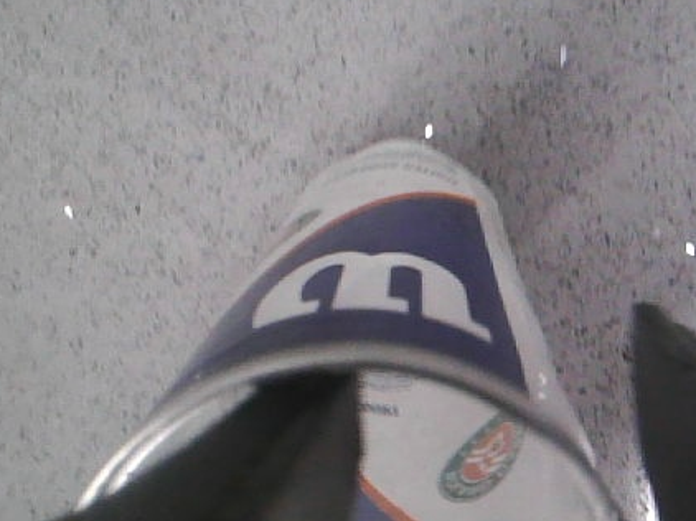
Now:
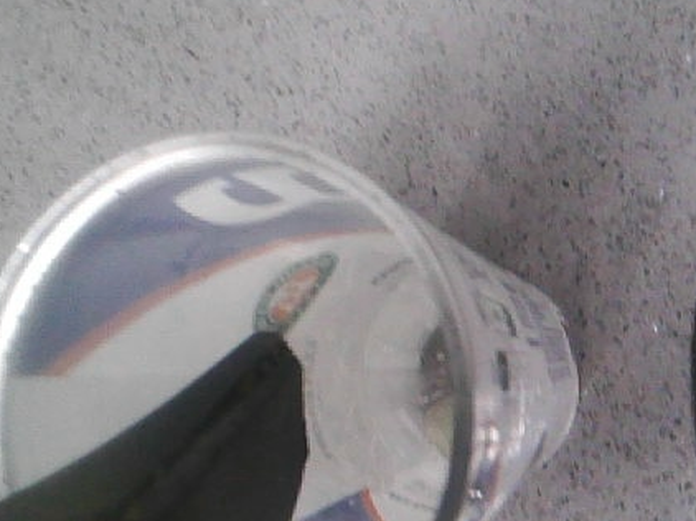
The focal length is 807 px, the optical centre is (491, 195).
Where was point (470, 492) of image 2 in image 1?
moved
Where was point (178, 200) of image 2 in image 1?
moved
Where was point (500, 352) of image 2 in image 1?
moved
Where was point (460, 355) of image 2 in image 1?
moved
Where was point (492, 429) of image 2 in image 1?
moved
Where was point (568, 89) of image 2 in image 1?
out of view
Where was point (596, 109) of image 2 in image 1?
out of view
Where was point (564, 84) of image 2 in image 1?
out of view
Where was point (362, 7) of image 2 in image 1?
out of view
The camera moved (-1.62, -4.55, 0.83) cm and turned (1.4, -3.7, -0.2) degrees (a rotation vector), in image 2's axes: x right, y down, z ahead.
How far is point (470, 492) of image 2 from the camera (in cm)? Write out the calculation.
In image 1: it moved, so can't triangulate
Depth by eye ≈ 11.7 cm
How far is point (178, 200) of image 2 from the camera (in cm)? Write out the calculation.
In image 1: it moved, so can't triangulate
Depth by eye ≈ 14.5 cm
